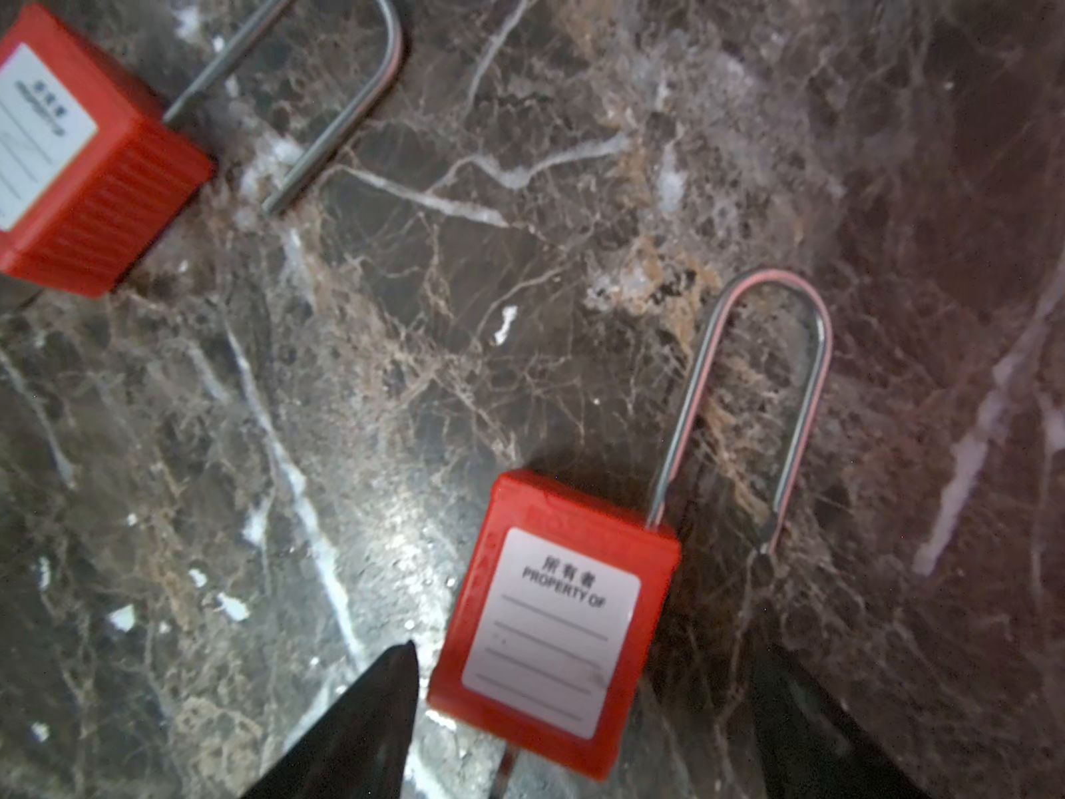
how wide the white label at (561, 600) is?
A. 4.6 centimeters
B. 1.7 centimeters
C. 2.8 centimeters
C.
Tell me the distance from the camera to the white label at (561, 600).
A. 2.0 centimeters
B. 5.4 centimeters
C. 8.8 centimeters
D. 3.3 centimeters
C.
